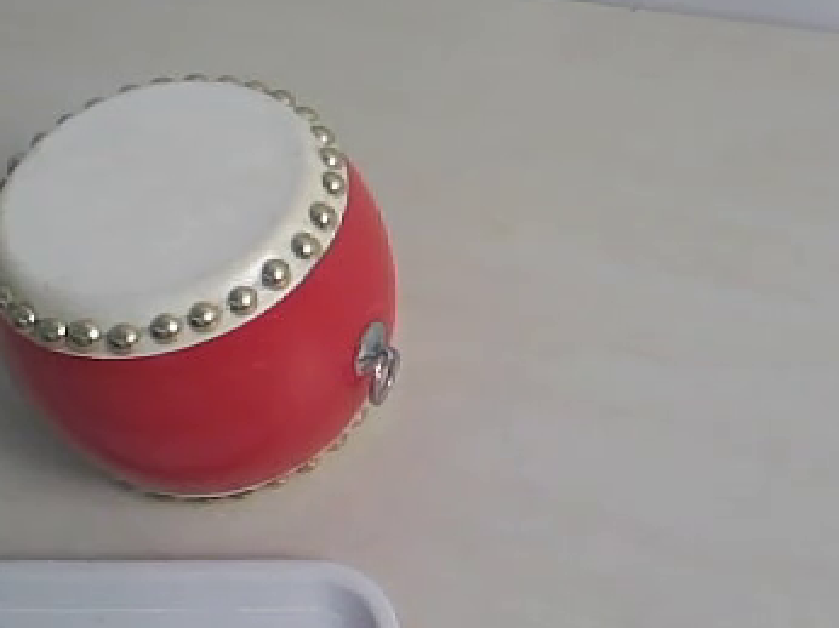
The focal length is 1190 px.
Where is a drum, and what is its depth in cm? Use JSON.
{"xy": [185, 255], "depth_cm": 36.9}
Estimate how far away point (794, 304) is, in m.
0.463
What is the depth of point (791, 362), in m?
0.446
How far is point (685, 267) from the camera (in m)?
0.483
